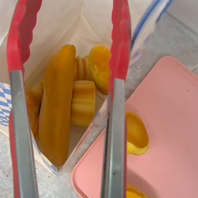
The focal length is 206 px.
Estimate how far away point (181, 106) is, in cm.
48.1
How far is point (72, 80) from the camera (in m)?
0.376
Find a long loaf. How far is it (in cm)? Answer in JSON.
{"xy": [57, 107], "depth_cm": 34.7}
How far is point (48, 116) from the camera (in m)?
0.343
